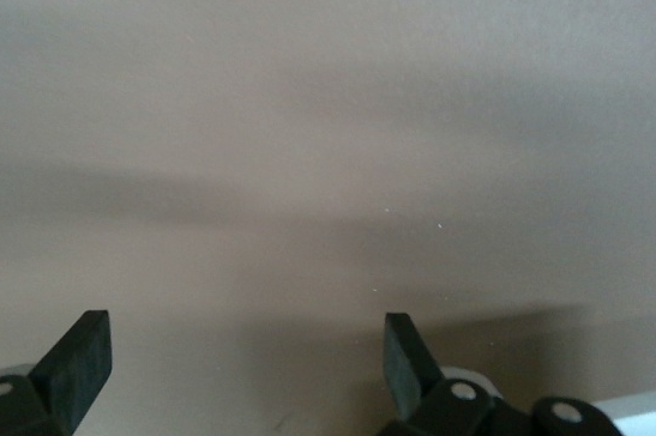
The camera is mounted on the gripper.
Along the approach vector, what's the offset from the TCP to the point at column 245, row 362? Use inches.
5.8 inches
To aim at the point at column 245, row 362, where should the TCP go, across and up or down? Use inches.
Left: 0.4 inches and down: 3.4 inches
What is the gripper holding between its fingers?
Nothing that can be seen
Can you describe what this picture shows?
Black gripper fingers reach in from the bottom edge in front of a mostly bare greyish-beige surface with blurry shadows across it.
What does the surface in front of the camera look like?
It is a plain, smooth-looking greyish-beige surface with soft shadows and a few tiny pale specks.
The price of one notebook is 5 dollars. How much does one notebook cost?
One notebook costs 5 dollars.
